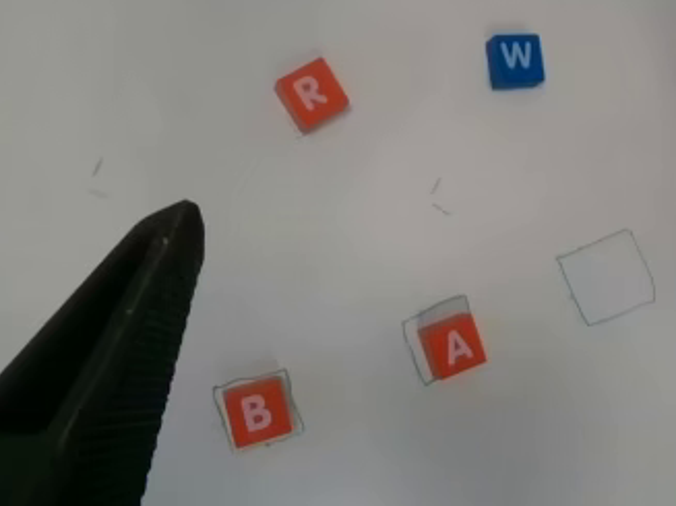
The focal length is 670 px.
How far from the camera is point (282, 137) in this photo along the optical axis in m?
0.376

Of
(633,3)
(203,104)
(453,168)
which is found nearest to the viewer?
(203,104)

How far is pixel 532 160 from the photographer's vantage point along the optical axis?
405mm

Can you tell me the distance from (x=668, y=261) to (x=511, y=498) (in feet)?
0.602

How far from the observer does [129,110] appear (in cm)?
36.2

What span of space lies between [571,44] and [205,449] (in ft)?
1.076

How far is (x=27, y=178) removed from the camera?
0.350 meters

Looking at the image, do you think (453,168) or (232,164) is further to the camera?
(453,168)

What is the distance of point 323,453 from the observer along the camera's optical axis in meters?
0.367

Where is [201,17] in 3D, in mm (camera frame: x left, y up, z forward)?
(74, 129, 372)

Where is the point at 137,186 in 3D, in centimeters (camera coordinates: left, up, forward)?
(10.4, 3.5, 36.0)

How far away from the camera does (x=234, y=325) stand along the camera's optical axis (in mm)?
364

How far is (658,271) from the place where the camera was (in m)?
0.416

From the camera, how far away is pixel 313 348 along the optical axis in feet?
1.217

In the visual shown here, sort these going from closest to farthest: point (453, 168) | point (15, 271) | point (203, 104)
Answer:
point (15, 271)
point (203, 104)
point (453, 168)

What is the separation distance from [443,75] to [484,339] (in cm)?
16.1

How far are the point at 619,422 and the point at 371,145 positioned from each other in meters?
0.230

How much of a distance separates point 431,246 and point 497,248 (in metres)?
0.042

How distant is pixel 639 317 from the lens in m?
0.412

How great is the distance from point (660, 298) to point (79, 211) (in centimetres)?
35.0

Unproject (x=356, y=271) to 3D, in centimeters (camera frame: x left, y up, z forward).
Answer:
(-1.1, -1.1, 37.9)

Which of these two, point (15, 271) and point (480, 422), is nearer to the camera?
point (15, 271)

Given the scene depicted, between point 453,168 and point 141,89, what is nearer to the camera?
point 141,89
